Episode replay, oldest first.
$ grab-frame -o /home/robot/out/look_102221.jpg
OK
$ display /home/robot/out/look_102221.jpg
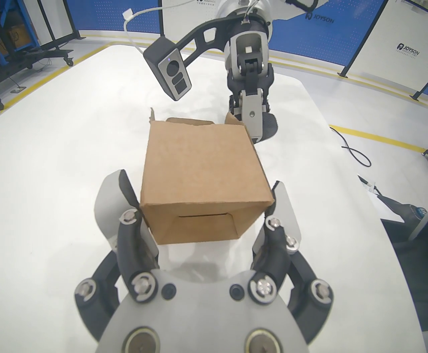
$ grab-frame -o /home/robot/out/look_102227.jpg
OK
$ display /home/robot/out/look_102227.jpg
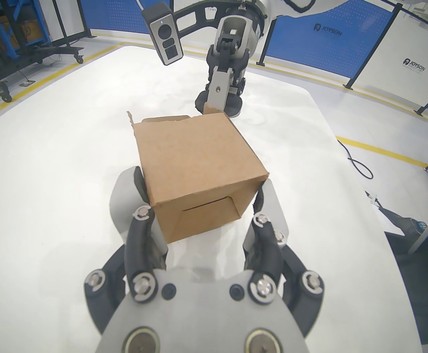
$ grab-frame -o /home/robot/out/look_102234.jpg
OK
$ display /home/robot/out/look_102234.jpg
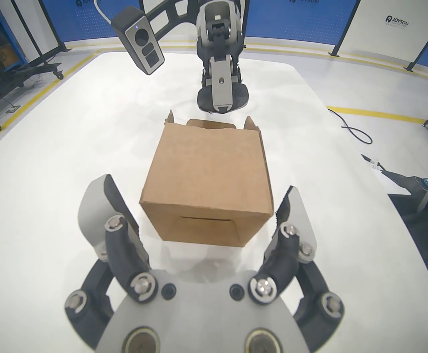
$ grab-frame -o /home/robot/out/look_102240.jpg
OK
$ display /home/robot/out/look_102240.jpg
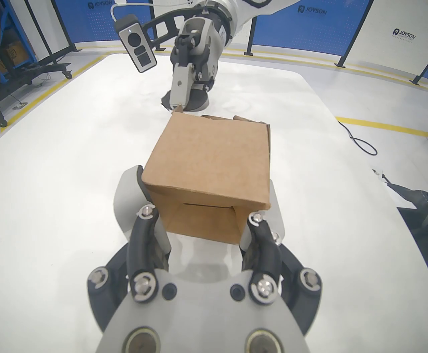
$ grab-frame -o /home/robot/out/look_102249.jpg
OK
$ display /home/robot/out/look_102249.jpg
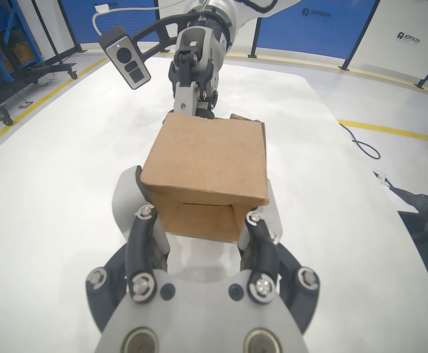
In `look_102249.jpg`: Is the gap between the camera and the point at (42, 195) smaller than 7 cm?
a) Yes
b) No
b)
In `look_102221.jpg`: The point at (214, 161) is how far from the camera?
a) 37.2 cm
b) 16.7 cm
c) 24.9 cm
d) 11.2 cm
d)
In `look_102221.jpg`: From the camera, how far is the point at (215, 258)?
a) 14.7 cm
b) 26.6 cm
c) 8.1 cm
a)
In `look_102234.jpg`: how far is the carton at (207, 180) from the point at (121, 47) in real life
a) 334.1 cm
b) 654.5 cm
a)
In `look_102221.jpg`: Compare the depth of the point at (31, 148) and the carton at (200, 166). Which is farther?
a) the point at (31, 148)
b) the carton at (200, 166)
a)
